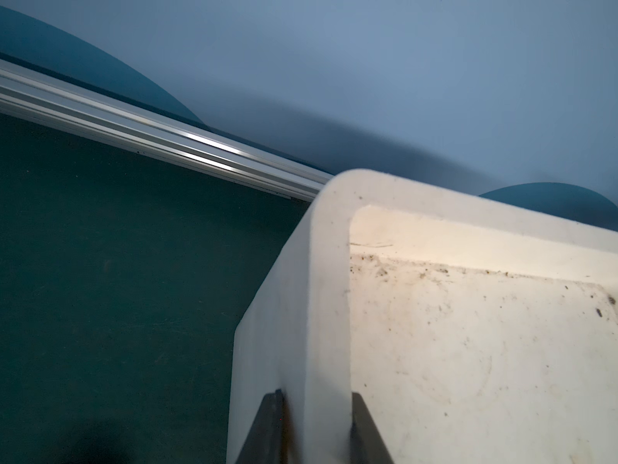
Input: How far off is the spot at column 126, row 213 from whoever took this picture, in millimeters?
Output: 327
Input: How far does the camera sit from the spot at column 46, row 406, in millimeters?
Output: 237
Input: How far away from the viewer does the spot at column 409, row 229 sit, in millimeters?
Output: 119
